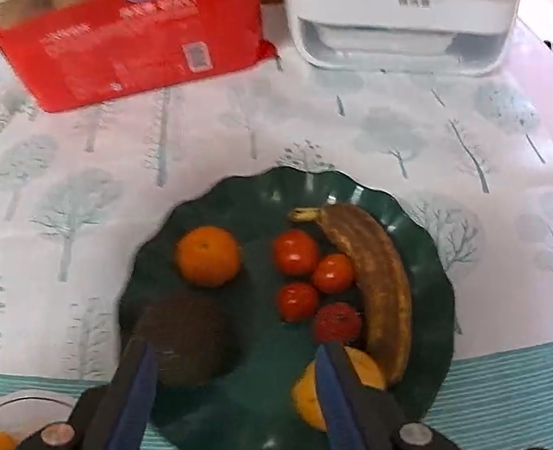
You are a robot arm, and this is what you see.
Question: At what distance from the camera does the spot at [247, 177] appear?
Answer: 36.3 cm.

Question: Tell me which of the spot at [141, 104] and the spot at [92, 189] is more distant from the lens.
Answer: The spot at [141, 104].

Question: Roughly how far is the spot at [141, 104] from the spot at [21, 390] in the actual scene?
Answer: 33.0 cm.

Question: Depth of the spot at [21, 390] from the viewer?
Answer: 29.4 cm.

